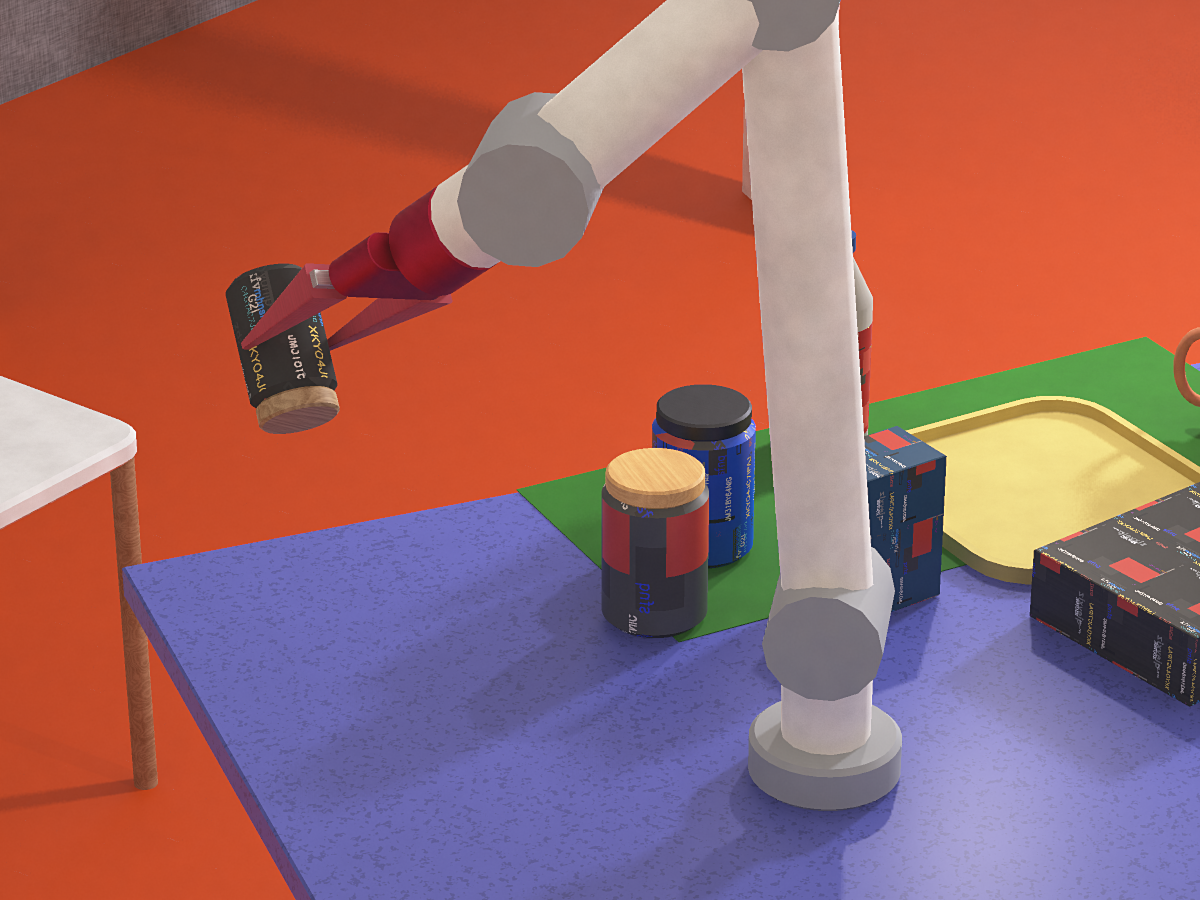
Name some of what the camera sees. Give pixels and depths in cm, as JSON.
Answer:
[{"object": "tray", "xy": [1043, 477], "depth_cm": 283.9}]

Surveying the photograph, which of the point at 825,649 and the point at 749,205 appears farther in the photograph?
the point at 749,205

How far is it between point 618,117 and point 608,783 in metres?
0.54

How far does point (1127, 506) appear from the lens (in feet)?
9.16

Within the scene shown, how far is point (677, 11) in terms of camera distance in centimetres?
214.1

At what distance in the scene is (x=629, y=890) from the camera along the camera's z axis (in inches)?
90.92

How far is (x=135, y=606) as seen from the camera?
269.1 cm

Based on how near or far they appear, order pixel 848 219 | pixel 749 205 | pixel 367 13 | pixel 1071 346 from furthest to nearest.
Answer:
pixel 367 13, pixel 749 205, pixel 1071 346, pixel 848 219

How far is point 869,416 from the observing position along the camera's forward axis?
294.8 cm

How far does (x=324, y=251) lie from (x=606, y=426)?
0.76 m

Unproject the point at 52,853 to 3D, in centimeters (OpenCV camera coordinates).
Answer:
(-62.1, 45.7, 383.0)

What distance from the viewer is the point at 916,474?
2.60 metres

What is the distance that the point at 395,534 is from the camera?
9.056 feet

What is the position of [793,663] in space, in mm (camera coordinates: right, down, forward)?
(135, 149, 2351)

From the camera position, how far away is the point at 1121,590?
2554 mm

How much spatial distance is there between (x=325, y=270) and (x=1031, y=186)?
344.1 centimetres

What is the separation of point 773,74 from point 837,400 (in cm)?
23.8

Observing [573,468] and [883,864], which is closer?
[883,864]
